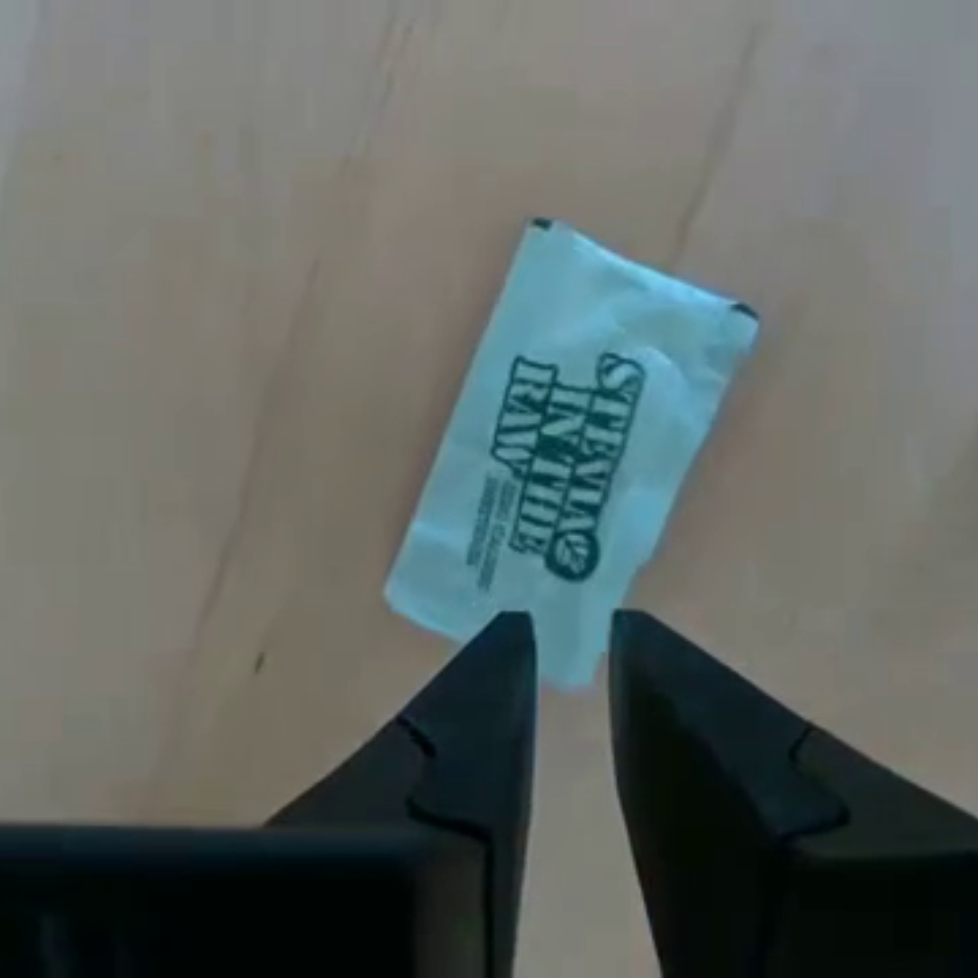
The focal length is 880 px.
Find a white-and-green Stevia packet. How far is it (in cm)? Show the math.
Pixel: (612, 349)
Edge pixels: (453, 408), (672, 505)
Size in the image = sqrt((672 - 453)^2 + (505 - 408)^2) = 240 px
Real size: about 3.5 cm
Distance from the camera = focal length * real size / size in the image = 880 * 3.5 / 240 = 12.8 cm
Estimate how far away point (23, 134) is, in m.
0.127
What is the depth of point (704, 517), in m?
0.133
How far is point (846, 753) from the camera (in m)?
0.069
